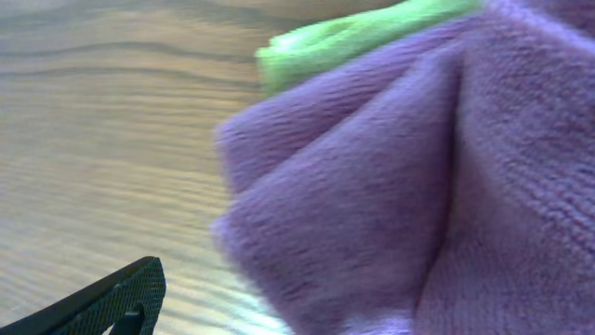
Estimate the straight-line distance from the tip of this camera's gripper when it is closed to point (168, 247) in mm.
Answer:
117

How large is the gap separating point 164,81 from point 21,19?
0.129 meters

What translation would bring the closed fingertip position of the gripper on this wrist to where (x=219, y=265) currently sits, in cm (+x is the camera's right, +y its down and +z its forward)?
(-4.4, 2.2, 7.6)

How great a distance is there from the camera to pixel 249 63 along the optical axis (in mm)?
159

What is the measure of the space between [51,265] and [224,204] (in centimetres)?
15.1

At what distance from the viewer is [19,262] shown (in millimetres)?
224

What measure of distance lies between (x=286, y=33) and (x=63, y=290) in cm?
23.1

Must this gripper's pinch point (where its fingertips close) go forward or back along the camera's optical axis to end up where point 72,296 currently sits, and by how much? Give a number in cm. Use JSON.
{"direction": "back", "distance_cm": 2.8}

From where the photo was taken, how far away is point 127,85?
184 millimetres

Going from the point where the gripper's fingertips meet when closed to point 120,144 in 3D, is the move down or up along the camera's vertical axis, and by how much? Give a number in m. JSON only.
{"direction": "up", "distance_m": 0.049}

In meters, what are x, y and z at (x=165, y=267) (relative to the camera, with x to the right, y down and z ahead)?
(-0.082, 0.060, 0.183)

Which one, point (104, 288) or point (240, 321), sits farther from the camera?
point (240, 321)

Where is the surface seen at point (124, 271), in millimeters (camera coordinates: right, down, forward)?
(-47, 28, 81)

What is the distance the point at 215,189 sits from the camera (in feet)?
0.555

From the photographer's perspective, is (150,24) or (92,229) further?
(92,229)

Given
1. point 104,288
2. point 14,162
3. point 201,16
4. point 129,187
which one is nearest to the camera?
point 104,288

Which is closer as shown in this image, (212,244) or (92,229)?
(212,244)

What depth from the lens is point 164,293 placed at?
0.099 metres

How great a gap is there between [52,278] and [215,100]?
7.14 inches

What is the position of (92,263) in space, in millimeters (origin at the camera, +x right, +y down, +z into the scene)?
(-139, 64, 201)

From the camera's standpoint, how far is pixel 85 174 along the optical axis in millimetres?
199

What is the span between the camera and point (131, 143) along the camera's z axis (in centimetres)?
18.5

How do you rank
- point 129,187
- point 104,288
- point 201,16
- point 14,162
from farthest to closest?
point 14,162, point 129,187, point 201,16, point 104,288

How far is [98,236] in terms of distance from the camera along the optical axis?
0.198 m

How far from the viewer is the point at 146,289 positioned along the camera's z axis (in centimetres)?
8.6

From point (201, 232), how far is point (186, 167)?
0.039 metres

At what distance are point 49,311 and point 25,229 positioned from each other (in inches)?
8.61
